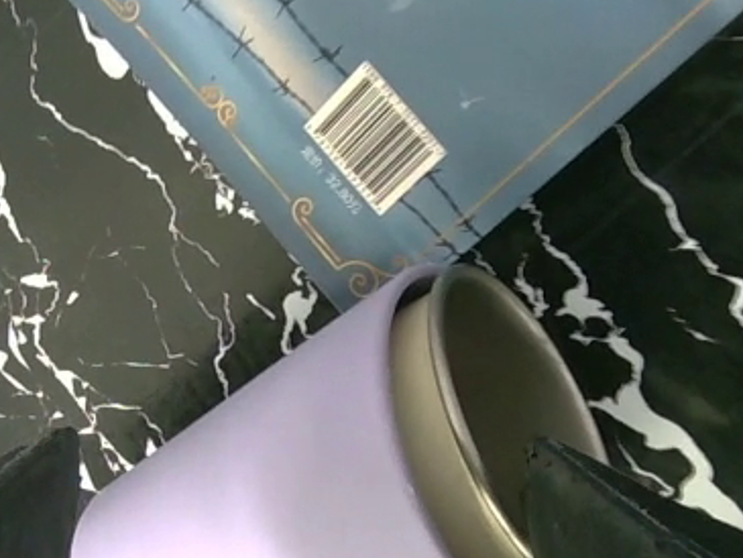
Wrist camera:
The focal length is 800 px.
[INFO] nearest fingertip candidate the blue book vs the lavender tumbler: lavender tumbler
